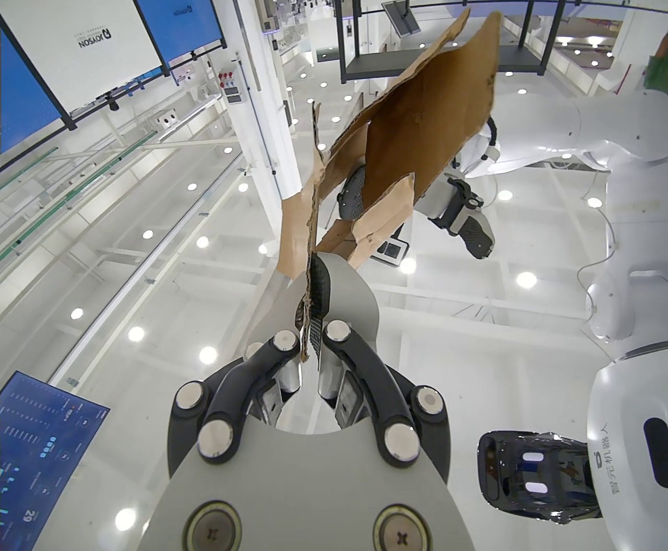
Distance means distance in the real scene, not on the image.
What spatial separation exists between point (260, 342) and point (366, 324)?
0.040 m

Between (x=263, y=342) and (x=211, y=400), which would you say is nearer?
(x=211, y=400)

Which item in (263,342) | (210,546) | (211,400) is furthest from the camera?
(263,342)

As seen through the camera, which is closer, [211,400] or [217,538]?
[217,538]

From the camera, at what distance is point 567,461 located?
0.393 meters

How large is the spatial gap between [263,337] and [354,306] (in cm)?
3.7

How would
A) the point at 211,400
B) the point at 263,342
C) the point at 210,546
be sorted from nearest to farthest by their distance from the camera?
the point at 210,546 → the point at 211,400 → the point at 263,342

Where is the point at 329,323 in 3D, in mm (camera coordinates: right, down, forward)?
(3, 19, 89)

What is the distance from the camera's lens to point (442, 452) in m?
0.057

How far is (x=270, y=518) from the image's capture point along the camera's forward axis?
0.047 meters

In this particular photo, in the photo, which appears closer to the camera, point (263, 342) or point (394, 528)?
point (394, 528)

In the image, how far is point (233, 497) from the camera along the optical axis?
0.162 ft

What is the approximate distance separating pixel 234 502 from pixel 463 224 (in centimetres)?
25.5

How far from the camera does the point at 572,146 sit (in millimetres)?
280

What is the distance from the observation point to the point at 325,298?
10.4 cm

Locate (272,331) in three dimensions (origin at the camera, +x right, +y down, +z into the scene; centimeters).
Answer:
(-1.8, 2.3, 9.6)

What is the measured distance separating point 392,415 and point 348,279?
5.6 cm

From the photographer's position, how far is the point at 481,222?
22.6 cm

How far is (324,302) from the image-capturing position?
10.3 centimetres

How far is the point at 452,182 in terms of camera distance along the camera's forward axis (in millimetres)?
226

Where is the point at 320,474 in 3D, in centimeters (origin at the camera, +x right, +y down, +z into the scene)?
(0.0, 4.4, 5.3)

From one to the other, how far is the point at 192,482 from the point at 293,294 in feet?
0.234

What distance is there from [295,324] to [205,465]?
53 millimetres
